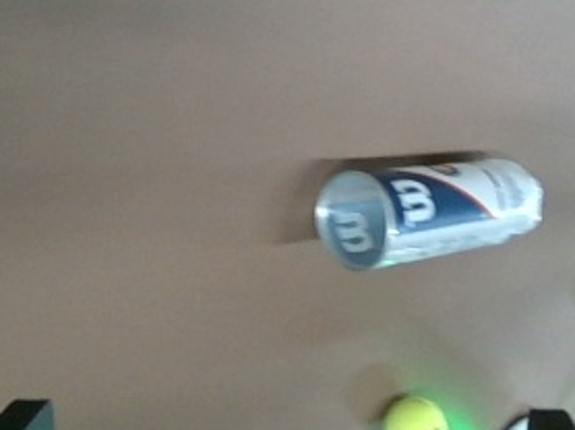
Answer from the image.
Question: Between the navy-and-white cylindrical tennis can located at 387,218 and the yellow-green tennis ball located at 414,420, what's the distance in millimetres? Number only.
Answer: 368

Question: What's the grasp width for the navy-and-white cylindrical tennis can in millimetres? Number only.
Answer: 72

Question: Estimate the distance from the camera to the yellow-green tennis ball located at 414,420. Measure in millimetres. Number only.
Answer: 872

